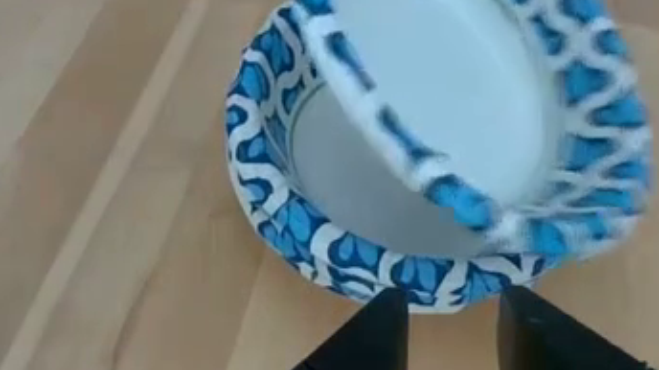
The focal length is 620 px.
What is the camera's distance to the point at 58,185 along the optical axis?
1.100 ft

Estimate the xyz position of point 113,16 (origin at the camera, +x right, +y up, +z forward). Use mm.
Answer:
(-132, 104, 404)

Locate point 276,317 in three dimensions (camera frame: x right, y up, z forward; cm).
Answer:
(-2.4, -6.3, 29.9)

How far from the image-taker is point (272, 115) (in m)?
0.303

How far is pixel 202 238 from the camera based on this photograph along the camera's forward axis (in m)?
0.321

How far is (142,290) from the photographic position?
0.305 meters

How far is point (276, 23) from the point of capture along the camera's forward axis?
1.026ft

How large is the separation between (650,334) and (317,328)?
171mm

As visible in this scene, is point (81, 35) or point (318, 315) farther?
point (81, 35)

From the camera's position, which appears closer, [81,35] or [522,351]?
[522,351]

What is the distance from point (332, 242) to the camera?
0.836 ft

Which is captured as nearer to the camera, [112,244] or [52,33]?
[112,244]

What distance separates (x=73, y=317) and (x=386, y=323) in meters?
0.248

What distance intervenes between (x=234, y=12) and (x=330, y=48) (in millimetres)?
249

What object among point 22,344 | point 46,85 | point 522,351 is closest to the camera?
point 522,351

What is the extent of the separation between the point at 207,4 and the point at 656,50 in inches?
12.09

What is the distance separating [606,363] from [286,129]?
0.841 ft

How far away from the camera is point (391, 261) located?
24.9cm

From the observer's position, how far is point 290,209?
0.849ft

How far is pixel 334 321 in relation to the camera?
0.299 metres

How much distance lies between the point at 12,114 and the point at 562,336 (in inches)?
13.76

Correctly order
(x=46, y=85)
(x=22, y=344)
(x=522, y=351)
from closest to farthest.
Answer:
(x=522, y=351)
(x=22, y=344)
(x=46, y=85)

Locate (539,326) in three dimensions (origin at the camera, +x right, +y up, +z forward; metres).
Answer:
(0.029, -0.020, 0.084)
